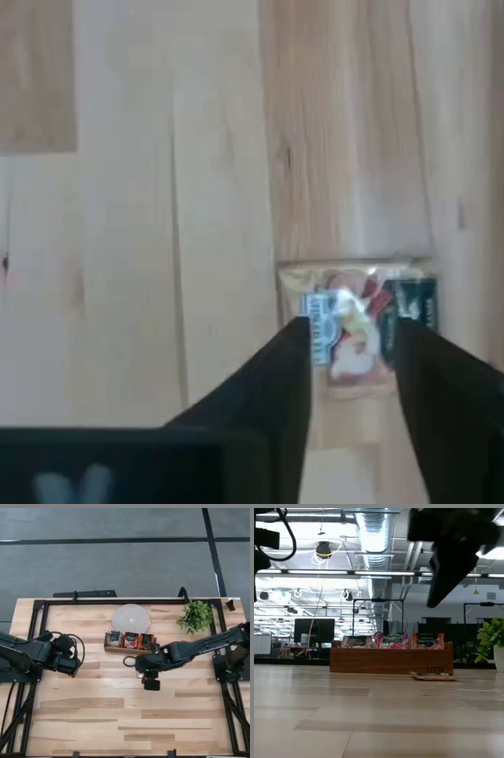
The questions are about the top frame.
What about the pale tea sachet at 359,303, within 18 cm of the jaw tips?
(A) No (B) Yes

B

